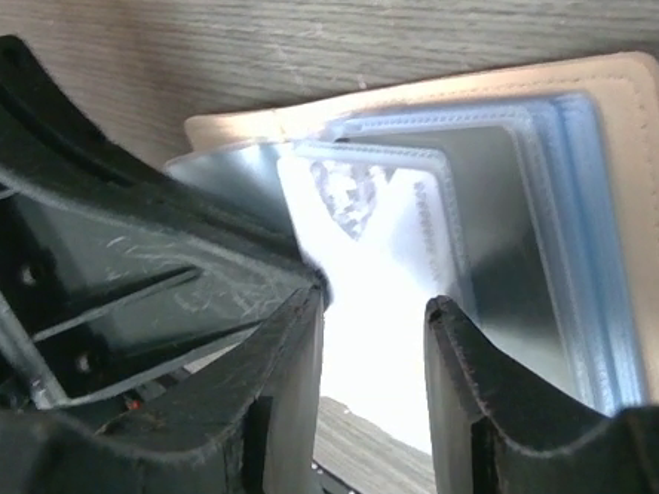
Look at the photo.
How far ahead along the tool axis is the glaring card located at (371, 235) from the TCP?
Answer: 16 mm
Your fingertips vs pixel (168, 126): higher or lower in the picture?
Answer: lower
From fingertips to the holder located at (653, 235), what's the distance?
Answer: 65 mm
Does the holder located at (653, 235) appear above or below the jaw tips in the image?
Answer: above
